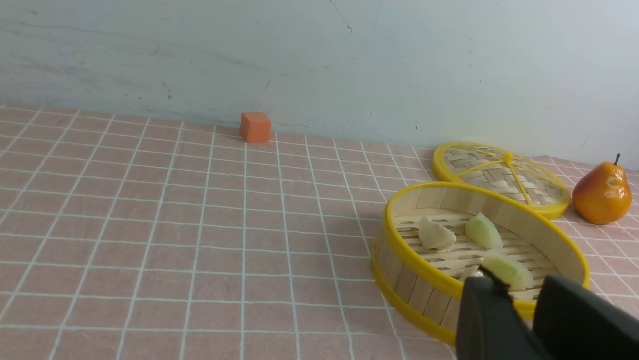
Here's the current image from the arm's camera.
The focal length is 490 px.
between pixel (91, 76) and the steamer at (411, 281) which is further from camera pixel (91, 76)
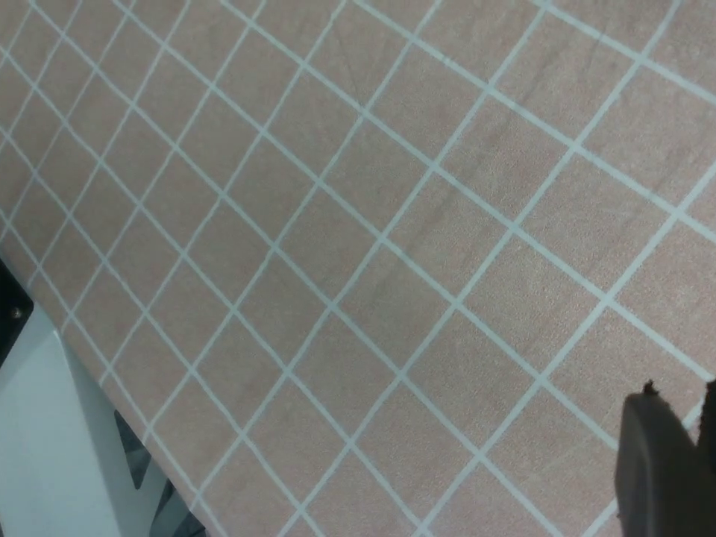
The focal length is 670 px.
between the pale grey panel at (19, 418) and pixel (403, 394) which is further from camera the pale grey panel at (19, 418)
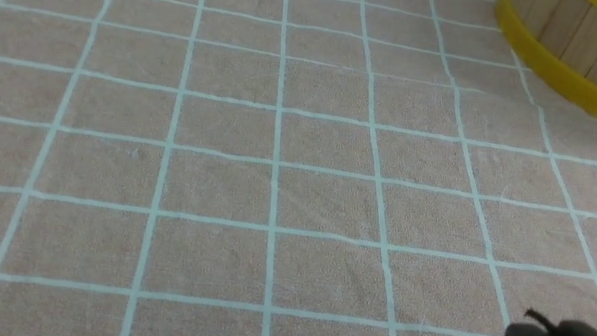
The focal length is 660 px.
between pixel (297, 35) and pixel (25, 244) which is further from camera pixel (297, 35)
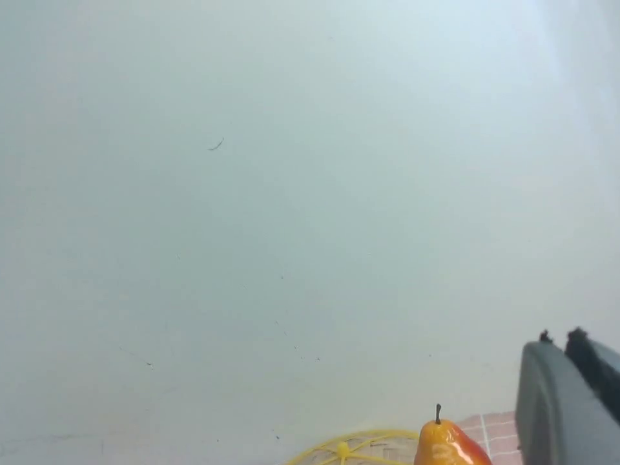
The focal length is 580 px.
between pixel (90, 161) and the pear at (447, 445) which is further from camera pixel (90, 161)
